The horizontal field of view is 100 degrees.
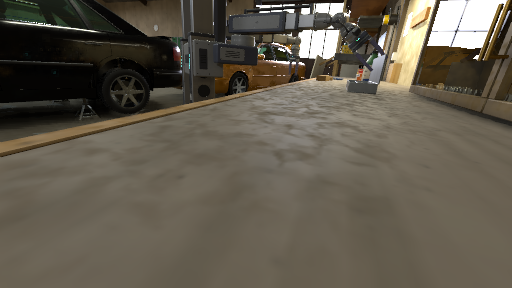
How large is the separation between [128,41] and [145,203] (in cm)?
350.7

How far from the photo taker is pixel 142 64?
307.0cm

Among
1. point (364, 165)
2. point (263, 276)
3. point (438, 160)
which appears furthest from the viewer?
point (438, 160)

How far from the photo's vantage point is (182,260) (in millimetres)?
82

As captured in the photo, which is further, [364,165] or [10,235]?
[364,165]

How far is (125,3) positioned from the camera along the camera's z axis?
34.702 ft

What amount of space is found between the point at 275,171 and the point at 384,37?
14.090 ft

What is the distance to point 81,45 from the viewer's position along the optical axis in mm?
2508

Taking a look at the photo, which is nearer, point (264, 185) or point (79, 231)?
point (79, 231)

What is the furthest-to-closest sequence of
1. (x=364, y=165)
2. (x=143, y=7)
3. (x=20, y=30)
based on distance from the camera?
(x=143, y=7), (x=20, y=30), (x=364, y=165)

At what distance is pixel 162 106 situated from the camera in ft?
12.733

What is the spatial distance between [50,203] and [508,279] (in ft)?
0.666

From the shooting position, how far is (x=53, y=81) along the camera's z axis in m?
2.403

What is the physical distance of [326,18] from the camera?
908 mm

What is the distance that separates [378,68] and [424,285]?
0.953m

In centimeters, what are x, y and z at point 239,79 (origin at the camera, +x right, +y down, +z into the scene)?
(-38.0, -148.4, 495.3)

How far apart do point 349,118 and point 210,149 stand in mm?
260

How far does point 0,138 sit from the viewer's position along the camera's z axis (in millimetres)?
2010

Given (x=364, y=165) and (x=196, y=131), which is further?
(x=196, y=131)

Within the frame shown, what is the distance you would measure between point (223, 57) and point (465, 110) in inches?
35.55

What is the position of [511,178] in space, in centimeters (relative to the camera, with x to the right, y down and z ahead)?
(20.2, 2.7, 17.0)

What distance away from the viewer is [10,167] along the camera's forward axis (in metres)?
0.139

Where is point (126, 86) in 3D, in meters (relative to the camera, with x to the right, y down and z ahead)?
(-1.820, -0.808, 3.027)
